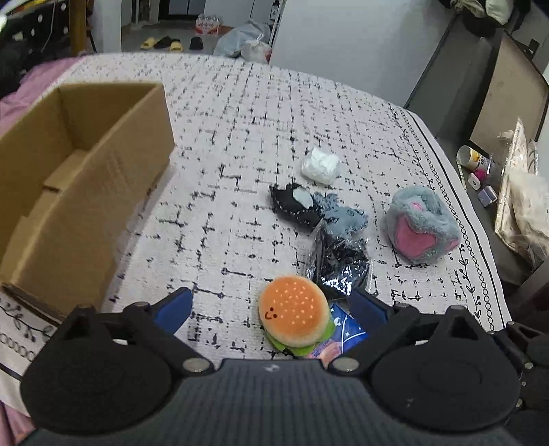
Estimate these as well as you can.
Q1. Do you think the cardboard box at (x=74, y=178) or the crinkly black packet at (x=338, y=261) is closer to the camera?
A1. The cardboard box.

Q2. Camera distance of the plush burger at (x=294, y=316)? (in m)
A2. 0.170 m.

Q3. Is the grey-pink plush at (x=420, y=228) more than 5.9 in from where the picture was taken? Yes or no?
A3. Yes.

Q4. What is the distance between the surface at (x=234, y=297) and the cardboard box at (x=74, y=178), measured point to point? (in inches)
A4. 5.7 in.

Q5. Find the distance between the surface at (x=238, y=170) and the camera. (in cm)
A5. 29.0 cm.

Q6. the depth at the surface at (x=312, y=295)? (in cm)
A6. 17.8 cm.

